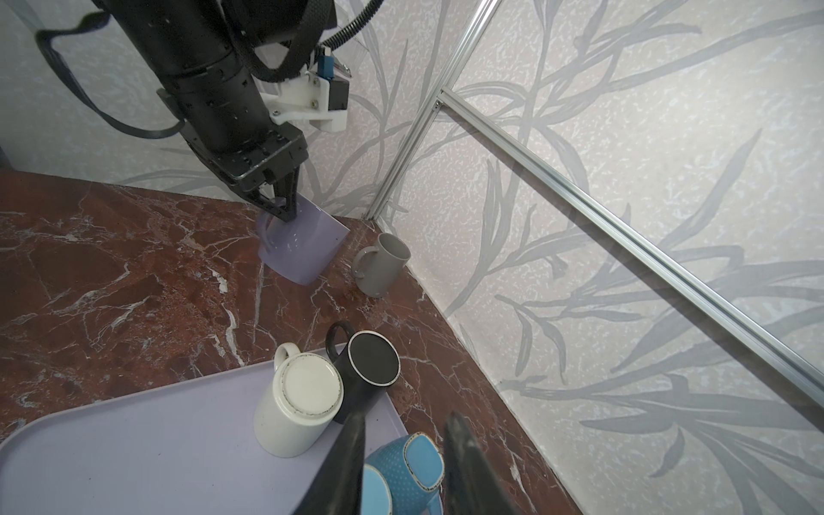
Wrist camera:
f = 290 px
**Which gripper side, left or right, should face away from the black mug at pixel (367,363) for a sideways push, as the camera sees it?**
right

**When adding a border on one side to centre the lilac tray at pixel (161,449), which side is left without a border, right or left?**
right

**Should the camera pan left to bring the lilac tray at pixel (161,449) to the centre of the shot?**
yes

